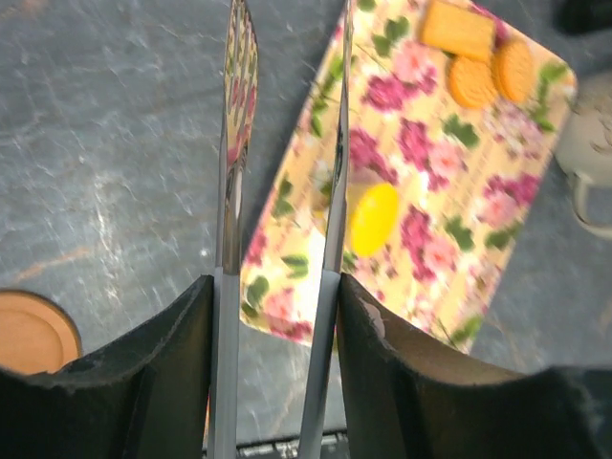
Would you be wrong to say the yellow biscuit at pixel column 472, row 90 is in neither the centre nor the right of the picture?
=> yes
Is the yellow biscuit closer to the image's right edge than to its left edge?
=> yes
